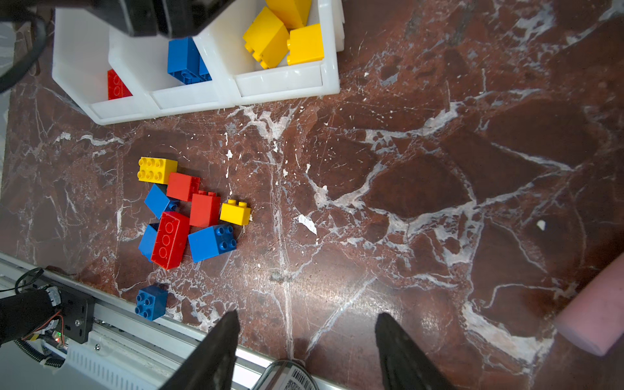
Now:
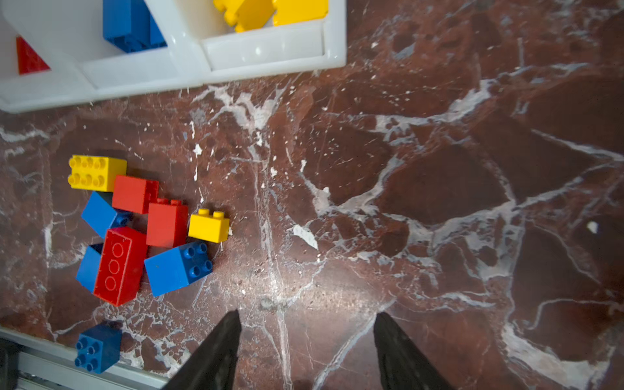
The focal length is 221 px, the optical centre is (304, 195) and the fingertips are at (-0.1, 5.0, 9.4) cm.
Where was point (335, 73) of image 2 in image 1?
[335, 96]
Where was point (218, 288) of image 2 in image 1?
[240, 262]
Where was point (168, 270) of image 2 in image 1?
[204, 243]
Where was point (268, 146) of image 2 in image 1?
[282, 152]
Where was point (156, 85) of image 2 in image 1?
[202, 106]
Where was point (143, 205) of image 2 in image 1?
[188, 195]
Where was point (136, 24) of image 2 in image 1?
[190, 63]
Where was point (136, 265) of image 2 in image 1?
[181, 240]
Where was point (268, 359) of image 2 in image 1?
[275, 320]
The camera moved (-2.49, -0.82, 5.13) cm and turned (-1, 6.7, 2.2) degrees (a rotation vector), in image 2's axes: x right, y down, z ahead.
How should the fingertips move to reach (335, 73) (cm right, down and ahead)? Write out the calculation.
In image 1: (335, 96)
Lens distortion: small
Corrected for the turn = (335, 96) rotated by (1, -6.7, -2.2) degrees = (305, 92)
Disparity in x = 305 - 335 = -30 px
Pixels from centre = 305 - 304 = 1 px
Depth = (focal length * move right - pixels from centre * move ahead) / disparity = (221 * (-2.49) - 1 * 5.13) / (-30) = (-550.29 - 5.13) / (-30) = -555.42 / (-30) = 18.5 cm
Right of the camera ~ 2.7 cm
Down from the camera ~ -9.7 cm
Offset = (right, down, depth) - fingertips = (2.7, -9.7, 18.5) - (-0.1, 5.0, 9.4) = (2.8, -14.7, 9.1) cm
Would the fingertips close on that exact spot? no
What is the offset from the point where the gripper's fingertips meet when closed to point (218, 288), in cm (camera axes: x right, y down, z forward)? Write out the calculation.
In image 1: (240, 262)
Lens distortion: small
Corrected for the turn = (240, 262) rotated by (1, -6.7, -2.2) degrees = (214, 263)
Disparity in y = 263 - 288 = -25 px
Pixels from centre = 263 - 195 = 68 px
Depth = (focal length * move down - pixels from centre * move ahead) / disparity = (221 * (-0.82) - 68 * 5.13) / (-25) = (-181.22 - 348.84) / (-25) = -530.06 / (-25) = 21.2 cm
Right of the camera ~ -8.2 cm
Down from the camera ~ 8.3 cm
Offset = (right, down, depth) - fingertips = (-8.2, 8.3, 21.2) - (-0.1, 5.0, 9.4) = (-8.1, 3.3, 11.8) cm
Would the fingertips close on that exact spot? no
